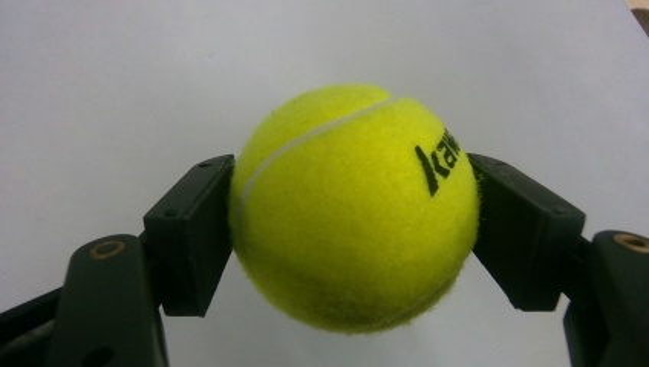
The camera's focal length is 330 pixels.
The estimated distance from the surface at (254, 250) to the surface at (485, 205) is 6.3 cm.
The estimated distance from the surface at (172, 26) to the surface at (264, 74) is 6.6 cm.
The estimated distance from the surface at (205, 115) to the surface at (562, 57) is 23.8 cm.
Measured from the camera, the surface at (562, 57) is 22.1 cm away.
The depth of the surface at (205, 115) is 21.1 cm.
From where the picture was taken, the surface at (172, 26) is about 21.1 cm away.
